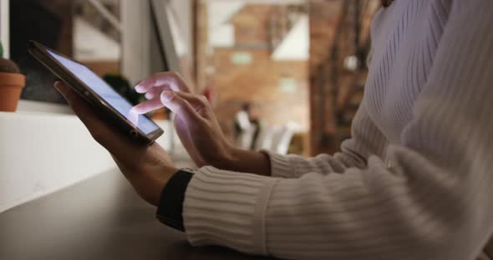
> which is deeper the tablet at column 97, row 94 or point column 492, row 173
Of the tablet at column 97, row 94 and point column 492, row 173, the camera is farther from the tablet at column 97, row 94.
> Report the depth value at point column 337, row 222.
Point column 337, row 222 sits 47.7 cm from the camera.
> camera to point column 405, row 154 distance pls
Point column 405, row 154 lies at roughly 48.1 cm from the camera.
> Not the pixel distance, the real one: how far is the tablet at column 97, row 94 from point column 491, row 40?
As the crow flies, the tablet at column 97, row 94 to point column 491, row 40 is 41.4 cm.
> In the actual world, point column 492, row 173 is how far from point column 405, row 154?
The distance separating point column 492, row 173 and point column 405, row 154 is roughly 7.9 cm.
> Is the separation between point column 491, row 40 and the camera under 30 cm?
nope
